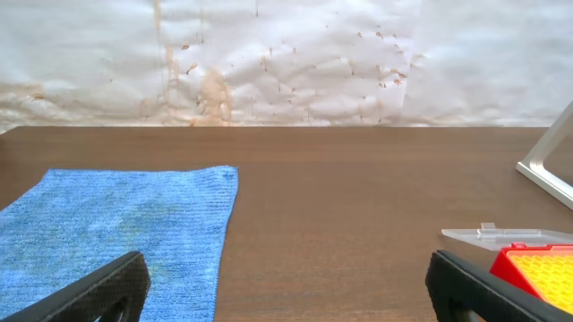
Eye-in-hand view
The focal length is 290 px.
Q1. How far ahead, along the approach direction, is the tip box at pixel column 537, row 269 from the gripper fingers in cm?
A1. 11.2

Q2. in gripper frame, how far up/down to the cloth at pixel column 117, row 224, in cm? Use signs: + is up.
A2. -15.0

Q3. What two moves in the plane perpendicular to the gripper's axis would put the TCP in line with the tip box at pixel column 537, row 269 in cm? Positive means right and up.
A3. (20.1, -10.7)

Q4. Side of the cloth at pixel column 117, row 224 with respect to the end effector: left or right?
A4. left

